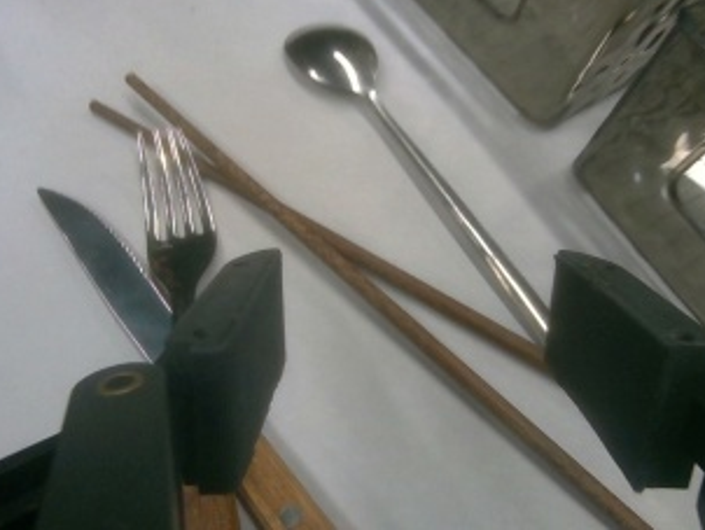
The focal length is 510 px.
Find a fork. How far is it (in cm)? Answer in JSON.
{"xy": [180, 227], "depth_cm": 18.5}
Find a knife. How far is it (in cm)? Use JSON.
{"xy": [274, 493], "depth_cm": 14.2}
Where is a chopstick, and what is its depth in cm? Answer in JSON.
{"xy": [435, 349], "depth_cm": 17.2}
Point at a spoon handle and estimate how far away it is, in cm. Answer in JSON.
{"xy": [514, 290], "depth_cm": 18.9}
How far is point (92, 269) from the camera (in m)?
0.173
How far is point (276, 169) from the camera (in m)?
0.203
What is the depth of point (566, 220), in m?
0.205
